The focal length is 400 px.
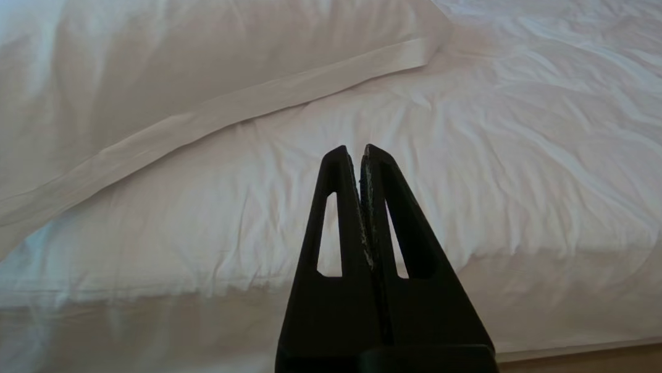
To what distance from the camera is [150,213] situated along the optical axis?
1.500 feet

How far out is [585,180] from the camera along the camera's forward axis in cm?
52.8

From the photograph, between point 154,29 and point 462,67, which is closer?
point 154,29

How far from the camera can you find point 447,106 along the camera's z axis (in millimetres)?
620

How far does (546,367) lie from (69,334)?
62.0 cm

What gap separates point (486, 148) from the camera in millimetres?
545

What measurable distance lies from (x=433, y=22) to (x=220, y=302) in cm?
55.6

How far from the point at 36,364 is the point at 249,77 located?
41.3 cm

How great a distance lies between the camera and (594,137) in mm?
583

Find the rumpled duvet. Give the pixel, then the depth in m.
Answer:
[489, 153], 0.539 m

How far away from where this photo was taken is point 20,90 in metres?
0.382

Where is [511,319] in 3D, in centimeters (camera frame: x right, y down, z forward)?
(23.4, 17.2, 51.9)

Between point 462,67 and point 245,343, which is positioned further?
point 462,67

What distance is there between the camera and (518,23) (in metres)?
0.852

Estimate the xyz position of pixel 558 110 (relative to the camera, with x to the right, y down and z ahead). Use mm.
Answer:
(359, -120, 622)

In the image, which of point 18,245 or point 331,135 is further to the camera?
point 331,135

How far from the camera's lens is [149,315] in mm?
431

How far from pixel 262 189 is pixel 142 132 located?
16.2cm
